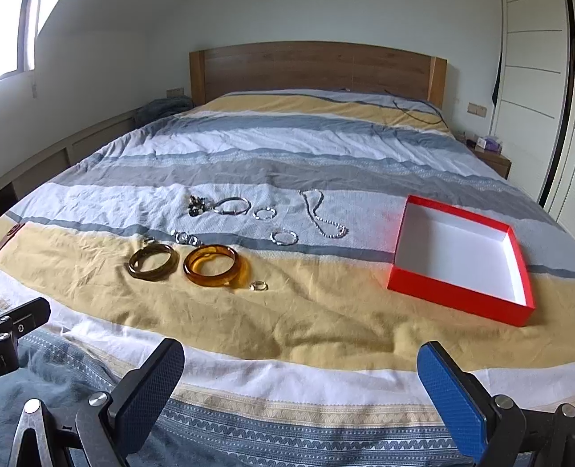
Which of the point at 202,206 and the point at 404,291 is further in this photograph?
the point at 202,206

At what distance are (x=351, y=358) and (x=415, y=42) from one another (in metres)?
2.09

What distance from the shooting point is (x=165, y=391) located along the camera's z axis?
0.08m

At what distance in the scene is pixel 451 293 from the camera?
0.902 feet

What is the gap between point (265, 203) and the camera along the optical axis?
504 mm

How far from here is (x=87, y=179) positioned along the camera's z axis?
0.69m

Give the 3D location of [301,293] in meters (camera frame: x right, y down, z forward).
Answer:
(0.017, 0.070, 0.314)

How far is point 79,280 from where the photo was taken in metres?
0.33

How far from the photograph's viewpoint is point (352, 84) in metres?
1.67

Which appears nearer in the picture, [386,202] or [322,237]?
[322,237]

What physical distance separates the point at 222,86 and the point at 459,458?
2231mm

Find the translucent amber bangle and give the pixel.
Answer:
(217, 266)

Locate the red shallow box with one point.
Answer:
(457, 295)

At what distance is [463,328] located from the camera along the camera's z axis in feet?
0.84

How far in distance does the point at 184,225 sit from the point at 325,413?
36.8cm

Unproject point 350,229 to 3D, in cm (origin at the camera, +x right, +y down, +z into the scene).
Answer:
(9.9, -0.7, 42.7)

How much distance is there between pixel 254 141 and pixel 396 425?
0.86 metres

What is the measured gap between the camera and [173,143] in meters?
0.96

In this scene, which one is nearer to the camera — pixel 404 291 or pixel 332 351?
pixel 332 351
